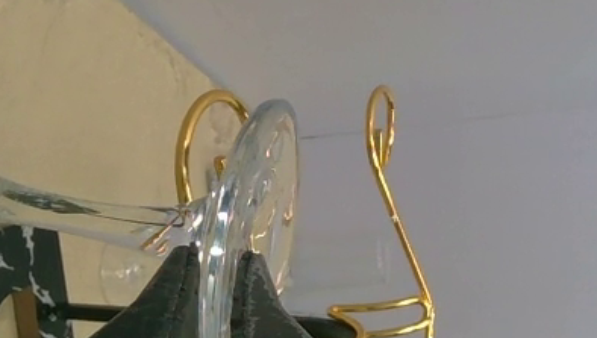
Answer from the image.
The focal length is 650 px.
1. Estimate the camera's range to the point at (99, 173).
58.1 cm.
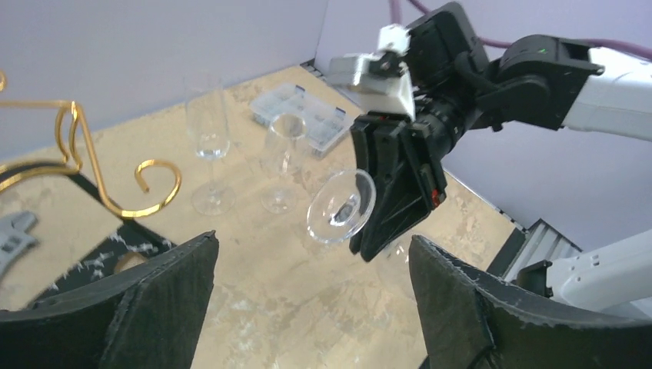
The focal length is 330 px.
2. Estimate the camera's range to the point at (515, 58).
28.6 cm.
